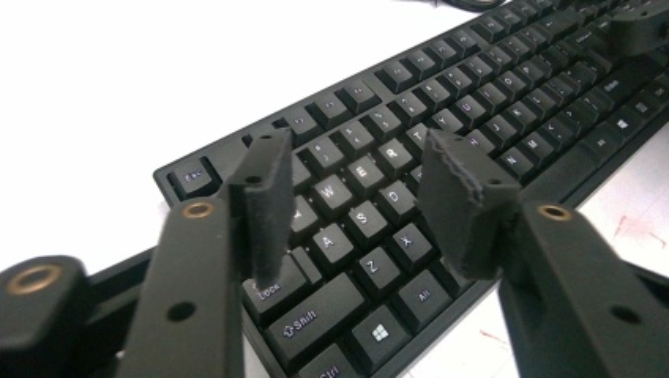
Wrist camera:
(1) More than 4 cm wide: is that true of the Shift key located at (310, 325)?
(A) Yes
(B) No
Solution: B
